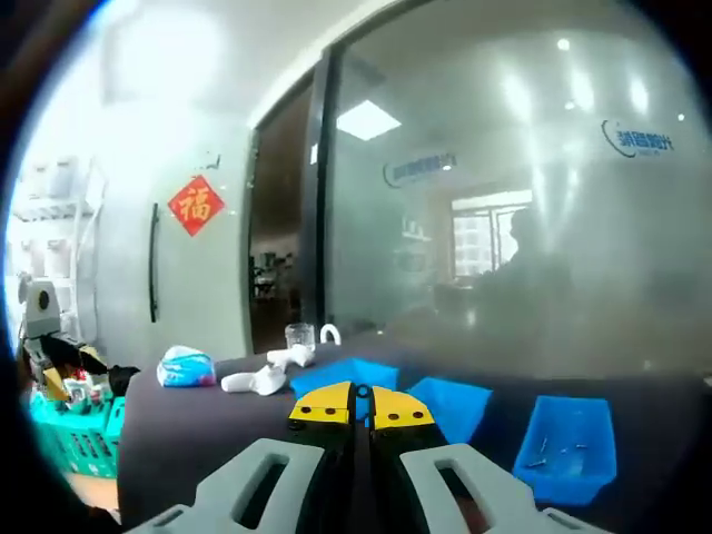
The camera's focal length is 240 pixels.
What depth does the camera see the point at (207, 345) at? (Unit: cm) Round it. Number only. 131
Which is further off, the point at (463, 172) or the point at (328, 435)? point at (463, 172)
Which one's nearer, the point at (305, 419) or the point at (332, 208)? point at (305, 419)
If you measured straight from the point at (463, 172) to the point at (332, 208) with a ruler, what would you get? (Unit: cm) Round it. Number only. 50
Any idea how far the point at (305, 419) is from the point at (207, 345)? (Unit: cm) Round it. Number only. 172
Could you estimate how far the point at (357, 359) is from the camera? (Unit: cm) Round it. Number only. 47
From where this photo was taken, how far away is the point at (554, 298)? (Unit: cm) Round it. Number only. 38
